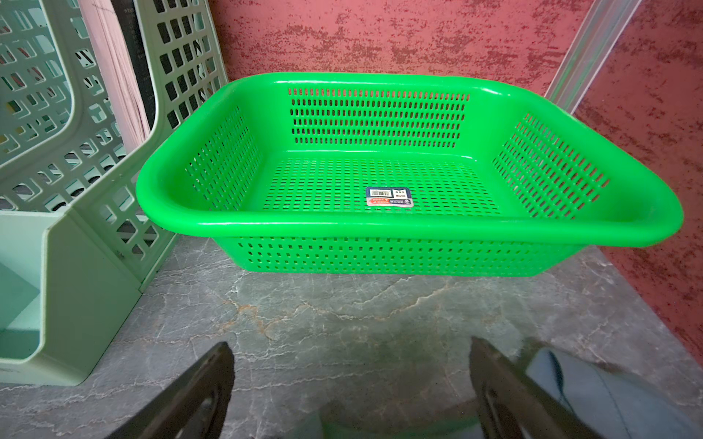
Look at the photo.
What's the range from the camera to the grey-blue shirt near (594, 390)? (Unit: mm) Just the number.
170
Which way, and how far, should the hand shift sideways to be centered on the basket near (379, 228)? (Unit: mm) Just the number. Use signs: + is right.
18
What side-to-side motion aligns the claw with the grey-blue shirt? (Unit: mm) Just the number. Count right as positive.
170
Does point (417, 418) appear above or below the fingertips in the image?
below
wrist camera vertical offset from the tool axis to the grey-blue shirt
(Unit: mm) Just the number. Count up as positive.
-89
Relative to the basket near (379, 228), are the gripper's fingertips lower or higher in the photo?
lower
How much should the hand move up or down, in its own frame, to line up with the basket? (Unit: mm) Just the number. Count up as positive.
18
